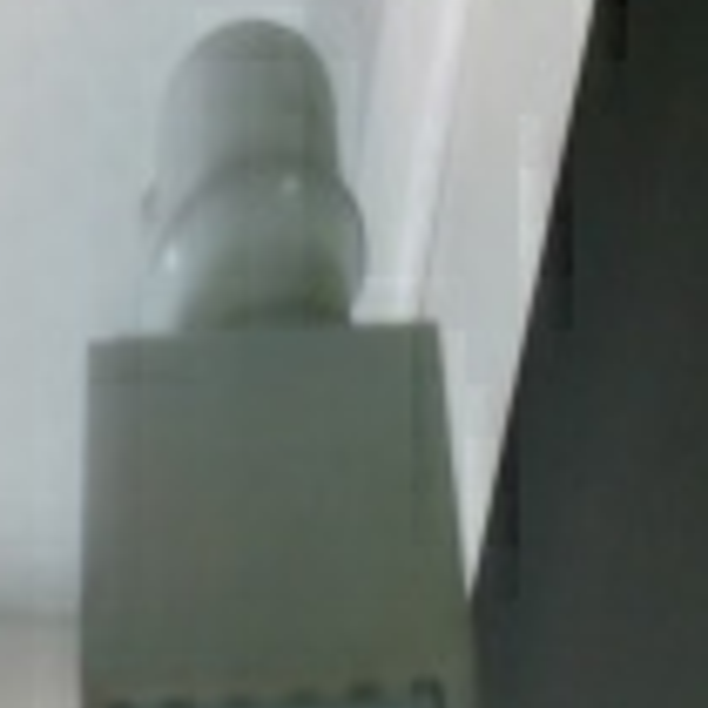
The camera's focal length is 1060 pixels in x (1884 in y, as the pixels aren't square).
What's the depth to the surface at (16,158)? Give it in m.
0.204 metres from the camera.
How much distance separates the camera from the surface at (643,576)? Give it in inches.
10.9 inches or so.
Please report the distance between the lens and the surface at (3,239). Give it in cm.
20.8 centimetres from the camera.
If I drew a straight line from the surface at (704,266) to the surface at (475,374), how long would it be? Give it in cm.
I get 6.6 centimetres.
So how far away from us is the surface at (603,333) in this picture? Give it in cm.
Approximately 24.9 centimetres.
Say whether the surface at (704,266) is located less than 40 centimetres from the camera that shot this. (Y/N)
Y
